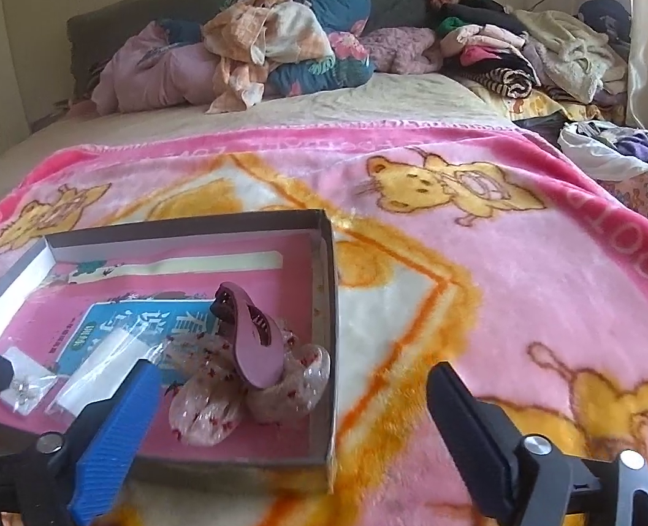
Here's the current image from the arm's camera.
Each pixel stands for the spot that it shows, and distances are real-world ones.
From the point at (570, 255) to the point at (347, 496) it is 11.4 inches.
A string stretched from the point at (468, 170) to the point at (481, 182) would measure 1.6 inches.
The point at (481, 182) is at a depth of 17.3 inches.
